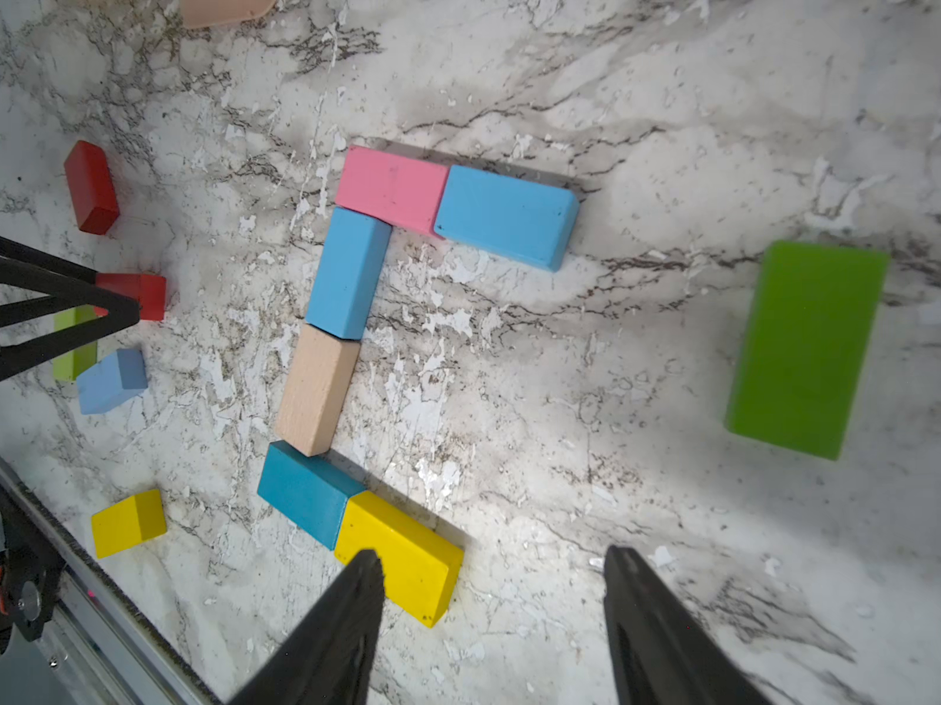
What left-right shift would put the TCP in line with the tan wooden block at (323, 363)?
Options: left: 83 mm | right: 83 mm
left: 83 mm
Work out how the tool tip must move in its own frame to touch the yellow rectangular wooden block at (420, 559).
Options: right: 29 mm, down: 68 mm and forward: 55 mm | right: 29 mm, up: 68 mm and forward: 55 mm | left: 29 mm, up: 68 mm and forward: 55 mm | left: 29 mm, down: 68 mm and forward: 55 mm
left: 29 mm, down: 68 mm and forward: 55 mm
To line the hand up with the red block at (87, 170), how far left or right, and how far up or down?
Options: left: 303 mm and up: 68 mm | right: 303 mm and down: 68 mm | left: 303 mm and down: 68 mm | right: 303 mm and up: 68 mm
left: 303 mm and up: 68 mm
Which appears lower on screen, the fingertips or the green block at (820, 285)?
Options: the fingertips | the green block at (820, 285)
the fingertips
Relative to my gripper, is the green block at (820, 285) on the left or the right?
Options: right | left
right
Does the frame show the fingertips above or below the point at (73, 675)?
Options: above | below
above
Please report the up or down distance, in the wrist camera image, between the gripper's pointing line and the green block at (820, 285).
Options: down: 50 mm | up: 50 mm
up: 50 mm
